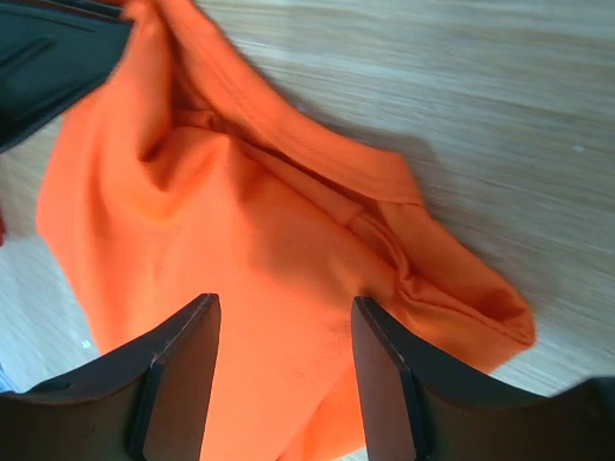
The real-world distance between the point at (520, 24) and the point at (141, 287) is approximately one hundred seventy millimetres.
As far as I can tell, the point at (141, 287) is two hundred two millimetres from the camera.
Along the camera's viewing axis, the point at (165, 81) is one hundred seventy-five millimetres out.
From where the picture was taken, the point at (520, 24) is about one hundred thirteen millimetres away.
